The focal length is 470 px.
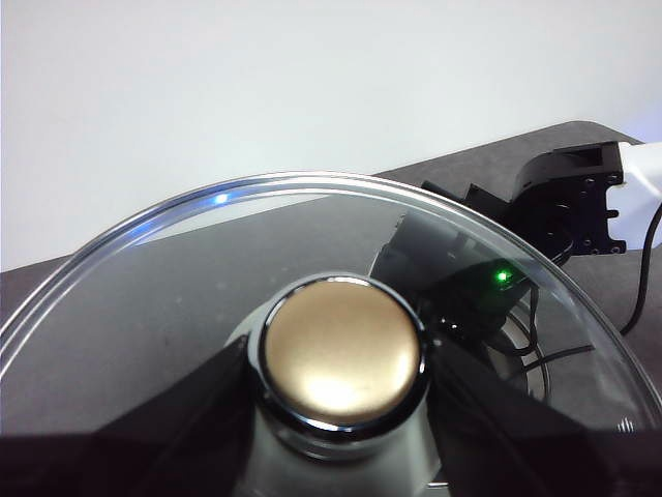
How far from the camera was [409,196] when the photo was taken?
20.8 centimetres

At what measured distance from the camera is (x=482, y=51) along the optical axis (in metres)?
0.95

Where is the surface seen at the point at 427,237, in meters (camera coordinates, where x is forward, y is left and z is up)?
(0.230, -0.043, 0.006)

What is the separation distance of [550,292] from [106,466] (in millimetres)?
183

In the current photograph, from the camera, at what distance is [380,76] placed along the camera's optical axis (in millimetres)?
881

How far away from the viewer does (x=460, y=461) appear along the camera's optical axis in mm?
97

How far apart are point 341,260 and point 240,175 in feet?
0.91

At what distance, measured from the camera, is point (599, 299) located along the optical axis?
0.67 m

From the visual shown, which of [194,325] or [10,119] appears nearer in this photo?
[194,325]

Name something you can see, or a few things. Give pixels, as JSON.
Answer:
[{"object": "glass lid", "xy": [155, 299]}]

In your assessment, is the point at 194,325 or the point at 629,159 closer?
the point at 629,159

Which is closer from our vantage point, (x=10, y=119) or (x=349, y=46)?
(x=10, y=119)

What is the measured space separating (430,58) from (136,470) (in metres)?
0.95

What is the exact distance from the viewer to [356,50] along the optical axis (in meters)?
0.83

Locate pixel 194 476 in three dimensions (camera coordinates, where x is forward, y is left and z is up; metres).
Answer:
(0.084, 0.026, -0.041)

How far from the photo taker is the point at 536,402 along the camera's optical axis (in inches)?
3.47

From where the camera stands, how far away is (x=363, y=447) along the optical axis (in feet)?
0.32

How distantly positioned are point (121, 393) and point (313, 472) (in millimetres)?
494
